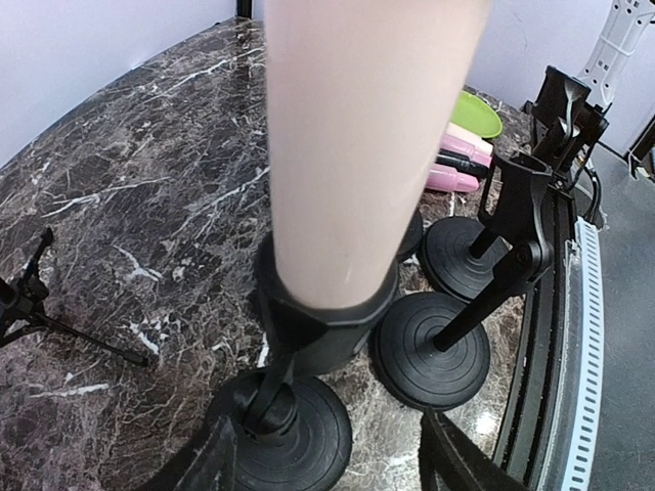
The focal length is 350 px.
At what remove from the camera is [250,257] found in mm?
332

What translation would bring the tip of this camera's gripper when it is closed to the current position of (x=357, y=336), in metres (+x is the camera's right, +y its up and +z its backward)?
(0.010, 0.026, -0.014)

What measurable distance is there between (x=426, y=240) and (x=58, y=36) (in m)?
0.613

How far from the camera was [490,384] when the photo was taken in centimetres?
28.0

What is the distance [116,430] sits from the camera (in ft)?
0.731

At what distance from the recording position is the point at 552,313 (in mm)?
337

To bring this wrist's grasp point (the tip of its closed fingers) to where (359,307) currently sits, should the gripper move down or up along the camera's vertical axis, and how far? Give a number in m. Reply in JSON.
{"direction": "up", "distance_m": 0.037}

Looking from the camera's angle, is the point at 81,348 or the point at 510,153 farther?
the point at 510,153

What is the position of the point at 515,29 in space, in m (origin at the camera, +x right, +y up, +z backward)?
(0.399, 0.443, -0.541)

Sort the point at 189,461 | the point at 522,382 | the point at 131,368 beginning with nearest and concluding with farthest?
the point at 189,461 < the point at 131,368 < the point at 522,382

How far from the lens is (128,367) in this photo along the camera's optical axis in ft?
0.836

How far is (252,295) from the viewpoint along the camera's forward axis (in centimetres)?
31.0

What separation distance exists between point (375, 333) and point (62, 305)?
0.296 metres

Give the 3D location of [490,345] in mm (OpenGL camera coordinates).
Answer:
(166, -95, -303)

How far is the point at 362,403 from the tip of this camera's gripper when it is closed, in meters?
0.189

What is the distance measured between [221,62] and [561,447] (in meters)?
0.730

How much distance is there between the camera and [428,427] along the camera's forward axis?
0.260 ft

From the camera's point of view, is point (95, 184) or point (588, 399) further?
point (95, 184)

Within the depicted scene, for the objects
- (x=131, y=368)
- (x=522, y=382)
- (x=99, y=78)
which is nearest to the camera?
(x=131, y=368)

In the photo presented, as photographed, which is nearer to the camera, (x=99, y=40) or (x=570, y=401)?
(x=570, y=401)

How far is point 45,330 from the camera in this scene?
0.839ft

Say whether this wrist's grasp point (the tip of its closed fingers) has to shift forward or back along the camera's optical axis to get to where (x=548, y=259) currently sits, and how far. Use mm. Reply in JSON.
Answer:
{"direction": "forward", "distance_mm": 70}

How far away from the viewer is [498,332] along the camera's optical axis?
1.022 feet

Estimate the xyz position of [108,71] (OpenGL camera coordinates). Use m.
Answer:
(-0.386, 0.323, -0.510)

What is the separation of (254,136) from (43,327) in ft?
1.099

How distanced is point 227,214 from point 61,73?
1.361 feet

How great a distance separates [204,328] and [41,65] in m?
0.491
